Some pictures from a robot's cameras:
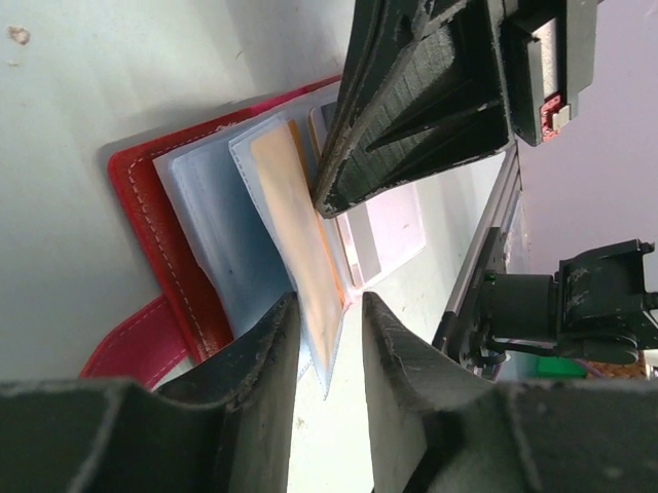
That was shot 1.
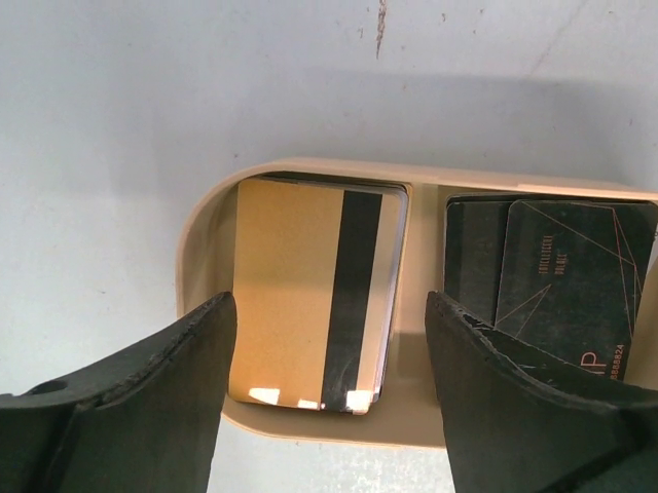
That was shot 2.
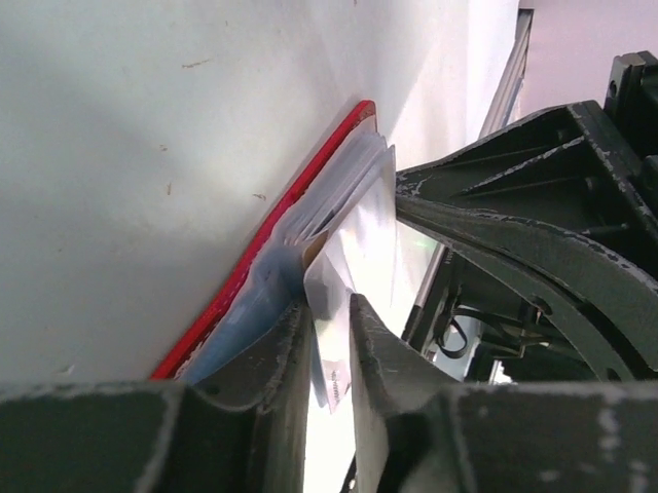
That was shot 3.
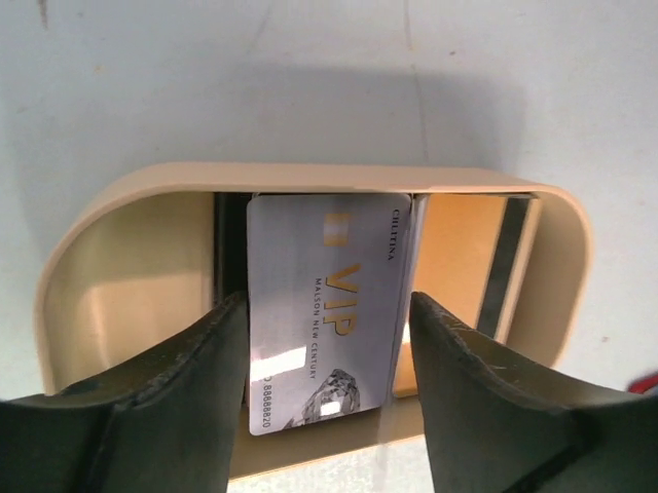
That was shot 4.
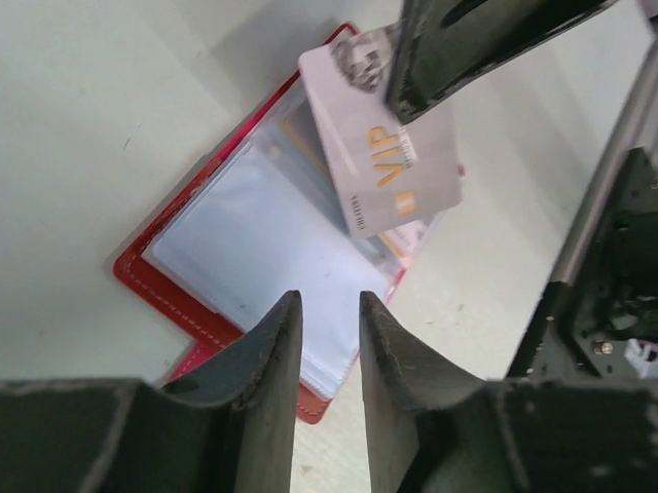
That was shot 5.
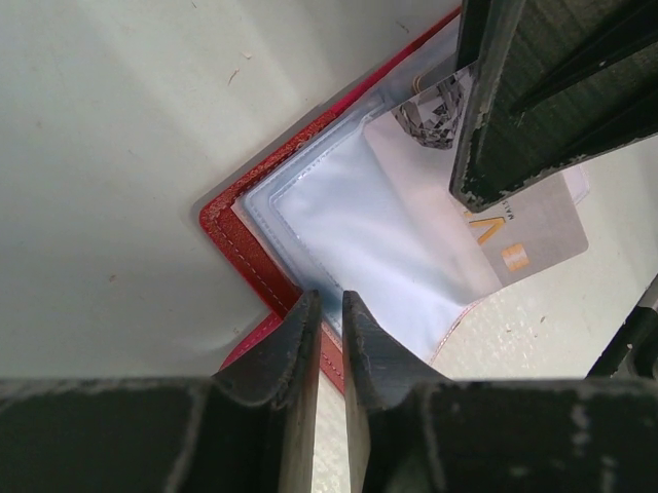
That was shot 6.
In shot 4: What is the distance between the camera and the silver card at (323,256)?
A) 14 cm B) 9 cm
A
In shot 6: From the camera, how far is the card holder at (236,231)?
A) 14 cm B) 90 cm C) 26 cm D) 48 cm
A
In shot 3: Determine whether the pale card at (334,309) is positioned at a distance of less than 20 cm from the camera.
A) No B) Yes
B
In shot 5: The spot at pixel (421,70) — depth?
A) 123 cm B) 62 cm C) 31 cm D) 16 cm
D
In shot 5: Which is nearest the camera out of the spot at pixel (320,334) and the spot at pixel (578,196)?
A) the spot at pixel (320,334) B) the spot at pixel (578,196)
A
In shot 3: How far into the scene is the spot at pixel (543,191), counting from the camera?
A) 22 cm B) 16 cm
B
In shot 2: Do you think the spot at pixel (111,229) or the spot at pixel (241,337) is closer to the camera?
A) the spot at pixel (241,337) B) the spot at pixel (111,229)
A
